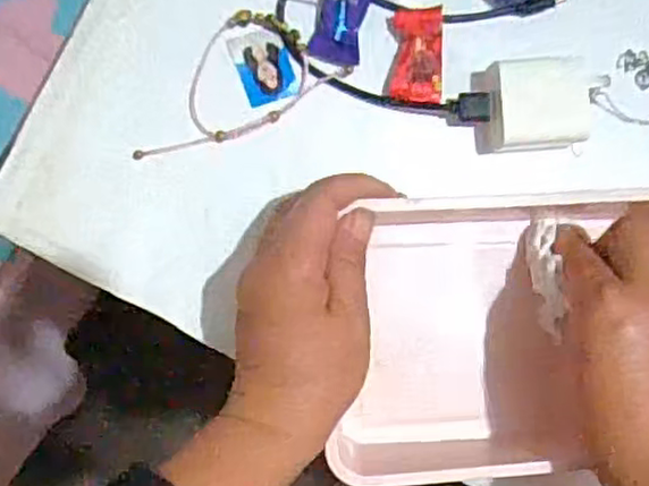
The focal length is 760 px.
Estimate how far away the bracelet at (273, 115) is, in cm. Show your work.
Opposite edges: (131, 156), (304, 45)
Physical size ≈ 10.5 cm
Size in pixels = √((304 - 131)² + (156 - 45)²) = 206 px
Depth = focal length × physical size / size in pixels = 760 × 10.5 / 206 = 38.7 cm
